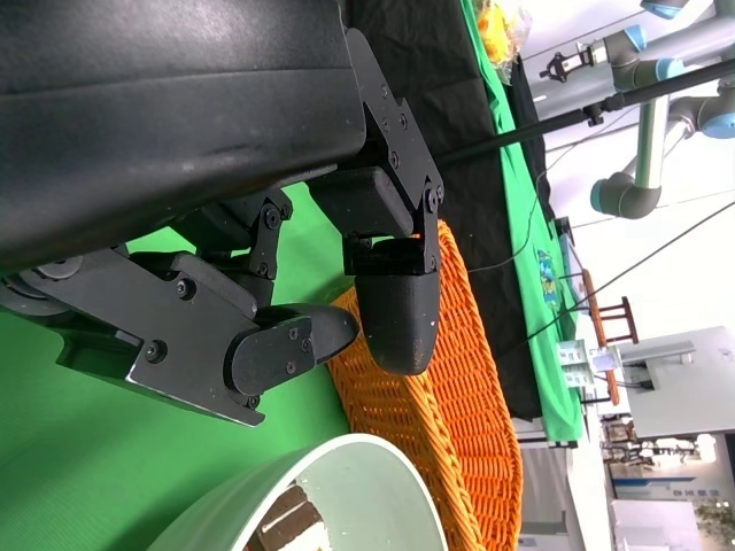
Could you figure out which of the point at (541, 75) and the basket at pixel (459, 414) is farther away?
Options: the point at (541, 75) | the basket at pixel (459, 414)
the point at (541, 75)
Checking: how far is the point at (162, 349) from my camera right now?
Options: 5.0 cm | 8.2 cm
8.2 cm
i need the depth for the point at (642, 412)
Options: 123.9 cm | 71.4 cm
123.9 cm
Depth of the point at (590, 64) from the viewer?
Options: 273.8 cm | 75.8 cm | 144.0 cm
144.0 cm
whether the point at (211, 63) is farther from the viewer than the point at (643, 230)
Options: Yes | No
No
